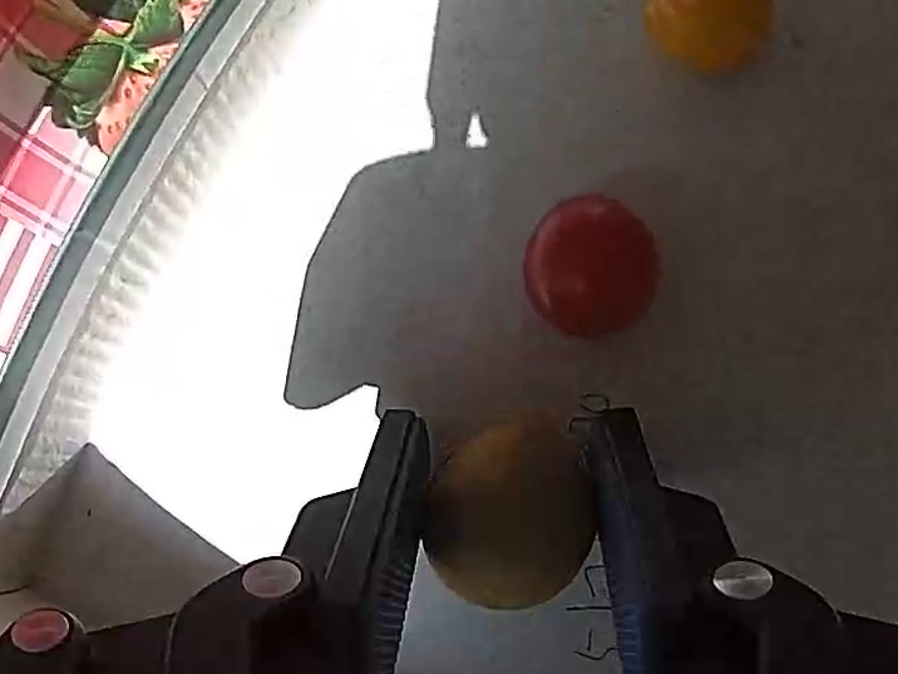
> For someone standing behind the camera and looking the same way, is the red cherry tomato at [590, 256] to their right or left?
right
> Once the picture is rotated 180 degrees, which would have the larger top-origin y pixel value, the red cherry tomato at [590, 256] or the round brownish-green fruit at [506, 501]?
the red cherry tomato
